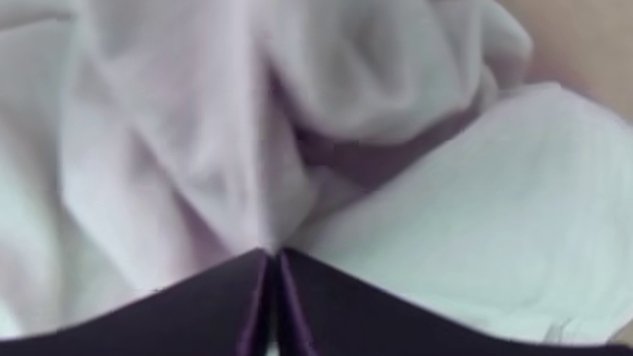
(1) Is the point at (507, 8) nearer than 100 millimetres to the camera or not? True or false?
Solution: False
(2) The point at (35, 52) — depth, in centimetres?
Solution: 15.7 centimetres
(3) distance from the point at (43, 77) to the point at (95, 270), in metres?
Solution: 0.064 metres
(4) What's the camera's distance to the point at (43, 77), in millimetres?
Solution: 156 millimetres
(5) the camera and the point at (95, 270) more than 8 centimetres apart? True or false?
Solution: True
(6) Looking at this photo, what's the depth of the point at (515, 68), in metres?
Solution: 0.196 metres
